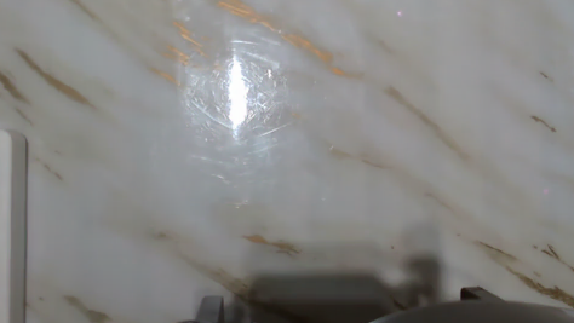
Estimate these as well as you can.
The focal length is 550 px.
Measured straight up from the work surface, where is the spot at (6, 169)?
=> approx. 28 millimetres
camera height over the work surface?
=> approx. 429 millimetres
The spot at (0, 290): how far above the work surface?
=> approx. 30 millimetres
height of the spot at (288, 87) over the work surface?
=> approx. 0 millimetres
